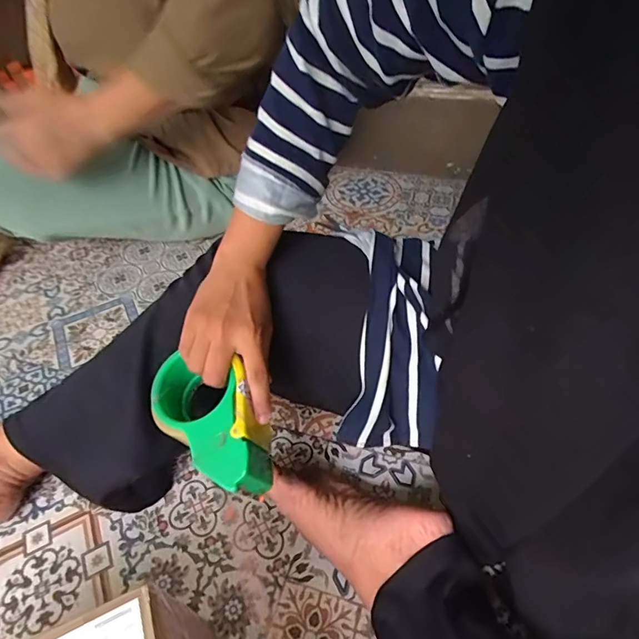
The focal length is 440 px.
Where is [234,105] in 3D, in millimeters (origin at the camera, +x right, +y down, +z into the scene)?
(-120, -301, 616)

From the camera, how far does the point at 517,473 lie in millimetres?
286

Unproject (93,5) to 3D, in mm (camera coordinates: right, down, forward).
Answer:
(-268, -372, 519)

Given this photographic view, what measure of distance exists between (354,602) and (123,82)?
57.5 cm

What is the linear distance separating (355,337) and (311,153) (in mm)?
196

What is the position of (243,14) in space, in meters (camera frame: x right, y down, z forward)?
(-0.076, -0.305, 0.439)

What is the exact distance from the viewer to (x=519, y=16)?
7.89 inches

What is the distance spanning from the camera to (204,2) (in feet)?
1.355

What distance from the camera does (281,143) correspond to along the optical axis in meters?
0.365

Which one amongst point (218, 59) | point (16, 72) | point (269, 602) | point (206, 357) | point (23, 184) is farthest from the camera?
point (16, 72)

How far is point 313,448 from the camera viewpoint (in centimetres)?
51.0

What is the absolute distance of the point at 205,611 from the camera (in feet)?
1.335

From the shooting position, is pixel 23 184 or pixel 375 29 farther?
pixel 23 184

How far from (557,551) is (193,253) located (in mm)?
649

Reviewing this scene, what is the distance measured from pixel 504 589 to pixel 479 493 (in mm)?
140

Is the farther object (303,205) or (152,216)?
(152,216)

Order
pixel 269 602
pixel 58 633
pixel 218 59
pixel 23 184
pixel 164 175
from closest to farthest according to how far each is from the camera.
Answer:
pixel 58 633 < pixel 269 602 < pixel 218 59 < pixel 23 184 < pixel 164 175

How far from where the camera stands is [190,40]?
44.5 cm

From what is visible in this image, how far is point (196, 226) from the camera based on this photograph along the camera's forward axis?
0.719m

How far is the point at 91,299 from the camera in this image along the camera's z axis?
0.676 metres

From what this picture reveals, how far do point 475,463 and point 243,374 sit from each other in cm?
19.4

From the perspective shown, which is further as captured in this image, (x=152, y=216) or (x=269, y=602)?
(x=152, y=216)

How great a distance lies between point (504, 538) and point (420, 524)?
0.233ft
